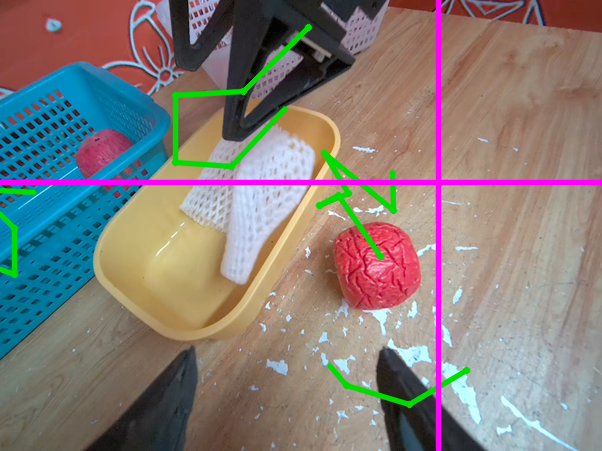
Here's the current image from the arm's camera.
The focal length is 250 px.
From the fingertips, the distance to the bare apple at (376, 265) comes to 10.7 centimeters.
